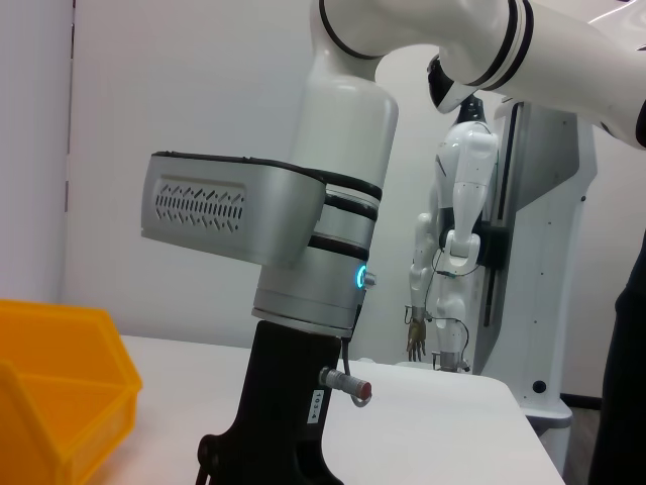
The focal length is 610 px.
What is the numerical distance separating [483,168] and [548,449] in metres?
0.977

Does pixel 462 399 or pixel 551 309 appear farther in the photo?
pixel 551 309

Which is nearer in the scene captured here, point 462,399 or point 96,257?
point 462,399

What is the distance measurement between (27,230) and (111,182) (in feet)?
0.433

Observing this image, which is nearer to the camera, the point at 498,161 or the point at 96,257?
the point at 96,257

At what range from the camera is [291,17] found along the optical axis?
31.74 inches

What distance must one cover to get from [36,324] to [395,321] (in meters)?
2.275

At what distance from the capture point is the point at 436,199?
88.33 inches

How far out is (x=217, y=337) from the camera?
2.875ft

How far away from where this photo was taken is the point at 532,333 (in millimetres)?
2047

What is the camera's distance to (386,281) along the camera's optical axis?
8.815 feet

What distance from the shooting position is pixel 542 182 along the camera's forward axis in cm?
197.8

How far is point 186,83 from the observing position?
83.8cm

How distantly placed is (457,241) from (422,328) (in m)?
0.637

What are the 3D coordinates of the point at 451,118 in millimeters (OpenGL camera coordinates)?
(560, 522, -2552)

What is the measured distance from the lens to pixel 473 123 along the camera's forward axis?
6.670 feet

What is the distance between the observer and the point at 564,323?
2.040m

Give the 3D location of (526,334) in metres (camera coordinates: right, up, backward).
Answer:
(0.696, -0.299, -2.050)

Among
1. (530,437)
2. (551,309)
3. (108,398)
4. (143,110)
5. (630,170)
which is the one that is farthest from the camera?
(630,170)

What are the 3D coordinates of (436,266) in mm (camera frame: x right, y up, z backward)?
(389, -69, -1986)

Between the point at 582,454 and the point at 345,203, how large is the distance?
2.488 m

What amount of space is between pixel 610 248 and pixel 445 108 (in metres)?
1.171

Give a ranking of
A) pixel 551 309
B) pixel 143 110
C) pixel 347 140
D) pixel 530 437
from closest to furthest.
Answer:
pixel 347 140, pixel 530 437, pixel 143 110, pixel 551 309
